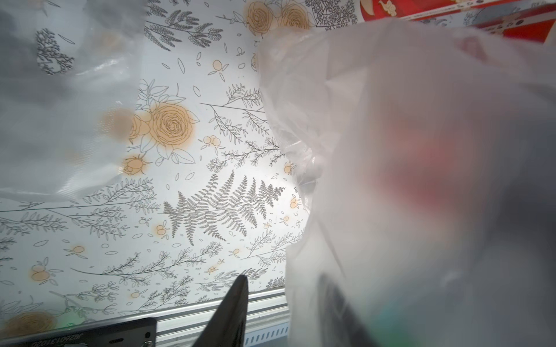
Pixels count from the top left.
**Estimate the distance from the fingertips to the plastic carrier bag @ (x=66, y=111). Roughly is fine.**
0.23 m

